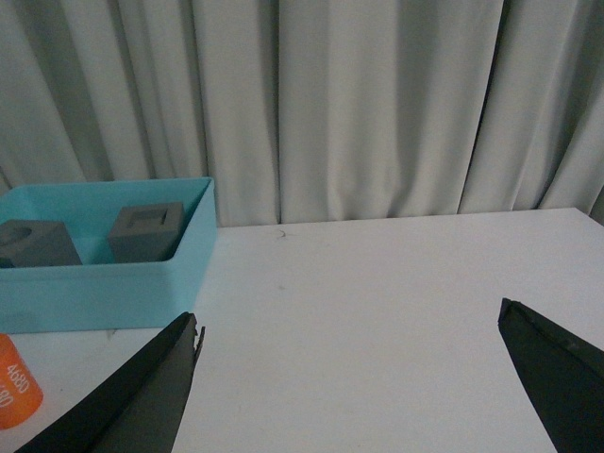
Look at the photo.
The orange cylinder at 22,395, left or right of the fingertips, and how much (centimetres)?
Maybe 27.4 cm to the left.
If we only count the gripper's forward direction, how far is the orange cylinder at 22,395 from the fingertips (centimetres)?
Roughly 15.0 cm ahead of the tips.
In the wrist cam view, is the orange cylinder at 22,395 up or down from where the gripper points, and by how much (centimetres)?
That's 24.2 cm down, gripper frame.
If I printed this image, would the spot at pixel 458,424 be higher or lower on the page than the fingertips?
The spot at pixel 458,424 is lower in the image.
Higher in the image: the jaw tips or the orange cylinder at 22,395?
The jaw tips are higher in the image.
